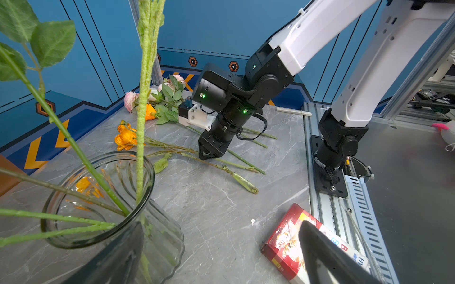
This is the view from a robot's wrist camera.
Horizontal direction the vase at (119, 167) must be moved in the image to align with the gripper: right.
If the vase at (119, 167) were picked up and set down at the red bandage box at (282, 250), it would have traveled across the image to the right.
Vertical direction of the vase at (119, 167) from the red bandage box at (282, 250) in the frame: up
